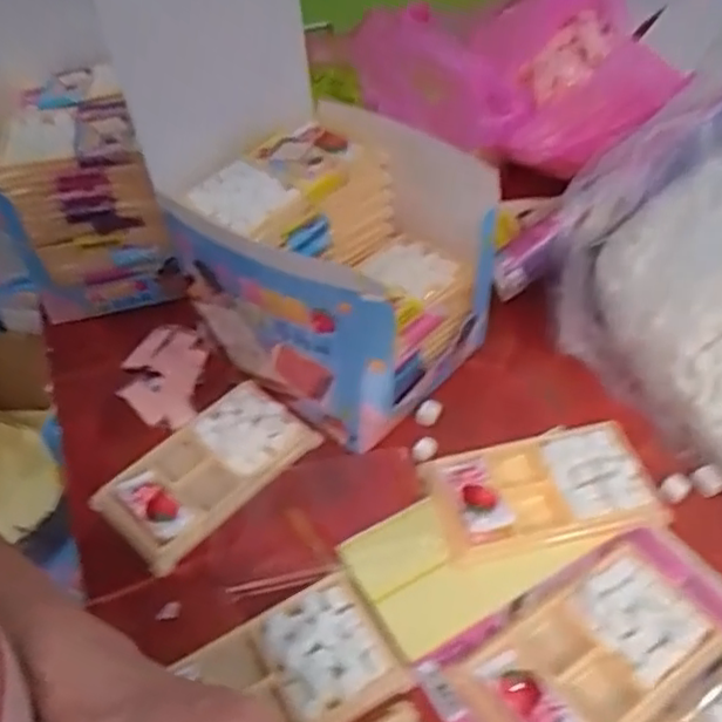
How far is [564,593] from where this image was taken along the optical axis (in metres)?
0.422

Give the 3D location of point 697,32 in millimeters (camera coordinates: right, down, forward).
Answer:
(331, -323, 727)

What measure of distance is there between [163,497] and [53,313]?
22.1 centimetres

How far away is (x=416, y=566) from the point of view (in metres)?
0.444

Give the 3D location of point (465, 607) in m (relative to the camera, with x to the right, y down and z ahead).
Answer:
(0.062, 0.145, 0.434)

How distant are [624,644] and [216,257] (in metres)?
0.329

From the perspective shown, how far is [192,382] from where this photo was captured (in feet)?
1.856

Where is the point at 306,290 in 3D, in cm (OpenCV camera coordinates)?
(-3.2, -4.2, 43.6)

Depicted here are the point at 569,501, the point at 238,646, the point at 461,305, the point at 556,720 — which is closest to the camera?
the point at 556,720

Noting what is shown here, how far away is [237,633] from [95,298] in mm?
316

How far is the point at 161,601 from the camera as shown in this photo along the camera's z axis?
44.4cm

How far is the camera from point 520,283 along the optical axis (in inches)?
21.53

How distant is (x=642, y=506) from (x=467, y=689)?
16.2 cm

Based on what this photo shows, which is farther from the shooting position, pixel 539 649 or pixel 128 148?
pixel 128 148

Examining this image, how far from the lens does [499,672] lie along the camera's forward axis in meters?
0.394

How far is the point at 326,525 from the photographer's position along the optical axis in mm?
470

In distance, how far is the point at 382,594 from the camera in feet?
1.427

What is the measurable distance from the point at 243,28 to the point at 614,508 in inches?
17.63

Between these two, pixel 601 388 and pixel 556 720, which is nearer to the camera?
pixel 556 720

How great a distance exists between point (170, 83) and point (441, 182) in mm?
318

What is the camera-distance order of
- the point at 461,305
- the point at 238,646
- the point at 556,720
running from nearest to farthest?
the point at 556,720 → the point at 238,646 → the point at 461,305

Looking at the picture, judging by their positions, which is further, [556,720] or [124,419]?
[124,419]

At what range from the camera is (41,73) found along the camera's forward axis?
61.0 centimetres
